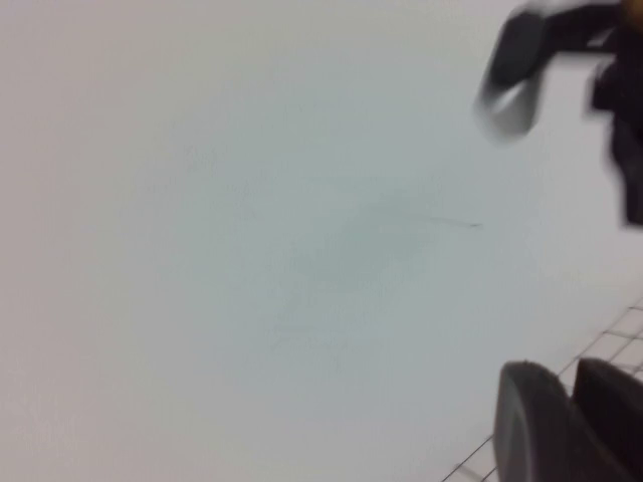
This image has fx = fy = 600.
> Give the 3D distance separating the point at (313,71) and the point at (216,249).
Options: 0.051 metres | 0.117 metres | 0.077 metres | 0.178 metres
0.178 metres
> what depth is the point at (442,154) at
Options: 1.427 metres | 0.591 metres | 0.919 metres
0.591 metres
> Guess how far the point at (116,283) is from the lens.
Options: 0.486 metres | 0.278 metres
0.486 metres
> Can you tell me whether the point at (313,71) or the point at (532,395) is closer to the camera?
Options: the point at (532,395) | the point at (313,71)
the point at (532,395)
> How much distance separates the camera from the point at (307,289)?
Options: 0.870 metres | 0.557 metres
0.557 metres
> Depth reading at the point at (340,66)?
Options: 0.270 metres | 0.541 metres
0.541 metres
> Can you tell how far the point at (216,249) is from the camera?
Options: 1.009 metres | 1.963 metres | 0.518 metres
0.518 metres
